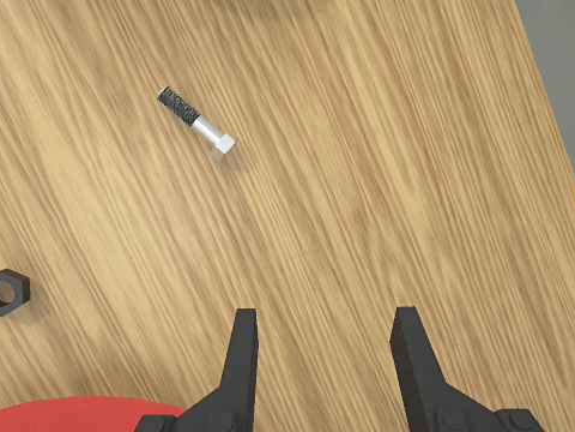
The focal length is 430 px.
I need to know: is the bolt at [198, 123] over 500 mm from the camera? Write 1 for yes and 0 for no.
0

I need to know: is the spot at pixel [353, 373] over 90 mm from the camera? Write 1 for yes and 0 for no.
1

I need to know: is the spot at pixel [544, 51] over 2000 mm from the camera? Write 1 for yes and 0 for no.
0

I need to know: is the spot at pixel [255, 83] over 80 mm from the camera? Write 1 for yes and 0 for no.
1

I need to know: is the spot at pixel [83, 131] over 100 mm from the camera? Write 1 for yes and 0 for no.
1

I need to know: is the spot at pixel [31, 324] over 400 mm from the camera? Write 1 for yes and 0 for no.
0

